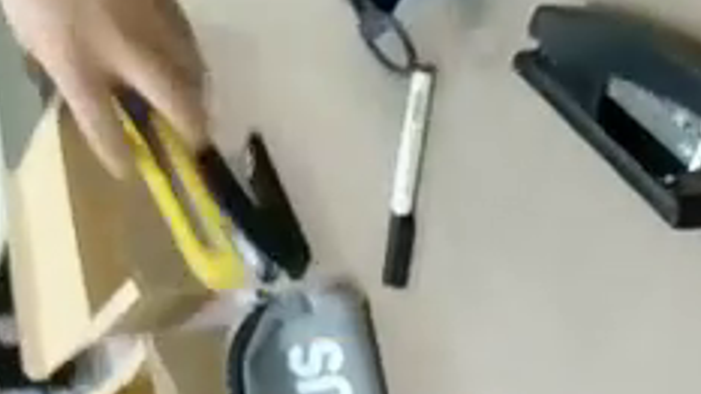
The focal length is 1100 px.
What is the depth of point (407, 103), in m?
0.608
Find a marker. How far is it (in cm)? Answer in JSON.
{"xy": [395, 266], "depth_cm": 63.9}
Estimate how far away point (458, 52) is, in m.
0.577
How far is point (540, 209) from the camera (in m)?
0.533
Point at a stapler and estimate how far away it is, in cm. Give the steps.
Location: (663, 106)
Endpoints: (610, 164), (671, 30)
Apparent size = sqrt((671 - 610)**2 + (164 - 30)**2) = 147 px
Real size ~ 6.0 cm
Distance from the camera = focal length * real size / apparent size = 1100 * 6.0 / 147 = 44.9 cm
